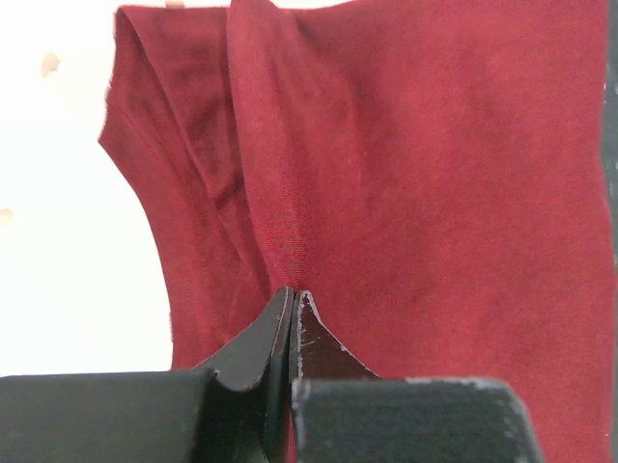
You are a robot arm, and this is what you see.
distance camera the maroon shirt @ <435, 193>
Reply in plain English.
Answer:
The maroon shirt @ <435, 193> has a depth from the camera of 17.7cm.
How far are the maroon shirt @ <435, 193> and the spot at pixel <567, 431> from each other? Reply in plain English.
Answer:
A straight line from the maroon shirt @ <435, 193> to the spot at pixel <567, 431> would be 12.8cm long.
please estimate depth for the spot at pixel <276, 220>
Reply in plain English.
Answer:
As far as I can tell, the spot at pixel <276, 220> is 17.2cm from the camera.
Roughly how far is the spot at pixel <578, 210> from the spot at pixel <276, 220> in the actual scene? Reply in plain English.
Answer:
The Euclidean distance from the spot at pixel <578, 210> to the spot at pixel <276, 220> measures 13.8cm.
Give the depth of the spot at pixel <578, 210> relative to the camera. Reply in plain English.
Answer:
The spot at pixel <578, 210> lies at roughly 17.0cm from the camera.
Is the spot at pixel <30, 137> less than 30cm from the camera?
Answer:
Yes.
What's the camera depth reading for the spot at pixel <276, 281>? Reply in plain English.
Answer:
The spot at pixel <276, 281> has a depth from the camera of 17.8cm.
